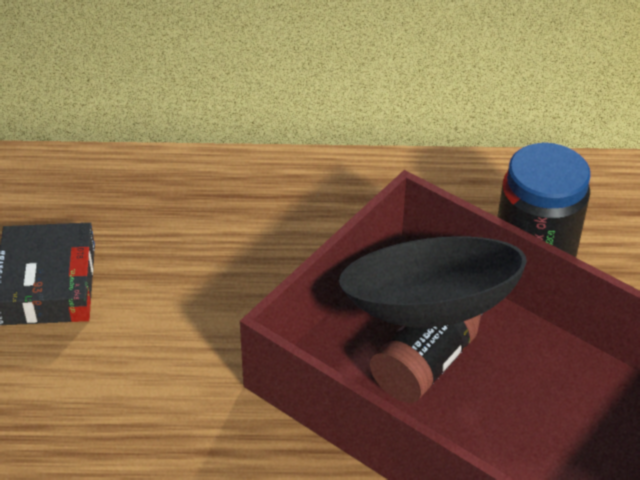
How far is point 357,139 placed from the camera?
84.53 inches

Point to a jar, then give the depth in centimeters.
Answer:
(547, 194), 93.9 centimeters

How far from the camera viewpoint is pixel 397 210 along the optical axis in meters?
1.009

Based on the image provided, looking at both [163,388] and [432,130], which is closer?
[163,388]

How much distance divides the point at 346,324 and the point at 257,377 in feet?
0.317

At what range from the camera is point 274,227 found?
3.475ft

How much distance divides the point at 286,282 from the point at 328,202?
0.181 metres

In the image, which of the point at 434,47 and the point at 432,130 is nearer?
the point at 432,130

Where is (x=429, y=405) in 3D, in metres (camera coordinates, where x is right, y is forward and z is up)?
(0.080, 0.928, -0.121)

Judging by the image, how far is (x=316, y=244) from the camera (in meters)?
1.046

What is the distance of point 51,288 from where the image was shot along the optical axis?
971mm

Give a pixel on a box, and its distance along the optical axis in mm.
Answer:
(46, 273), 982 mm

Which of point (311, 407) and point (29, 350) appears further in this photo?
point (29, 350)

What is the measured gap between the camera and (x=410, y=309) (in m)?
0.851

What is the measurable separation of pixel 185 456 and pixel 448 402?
0.640 feet

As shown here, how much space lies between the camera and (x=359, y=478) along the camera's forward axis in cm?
88.7

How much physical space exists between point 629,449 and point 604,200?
0.260m

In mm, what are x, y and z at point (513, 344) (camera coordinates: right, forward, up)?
(148, 969, -80)

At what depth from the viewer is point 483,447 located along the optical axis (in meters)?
0.902
